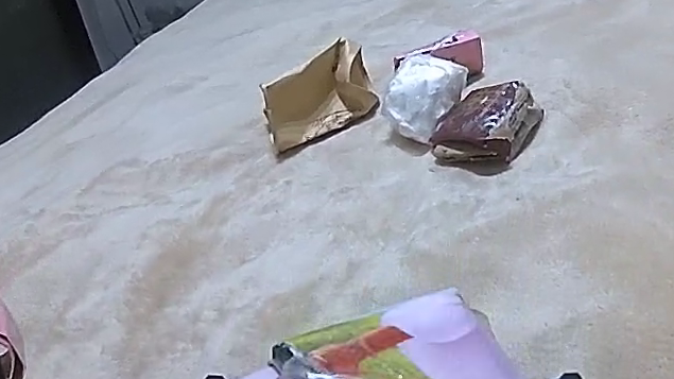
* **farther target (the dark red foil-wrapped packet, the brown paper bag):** the brown paper bag
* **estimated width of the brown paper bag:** 5 cm
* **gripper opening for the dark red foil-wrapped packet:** 7 cm
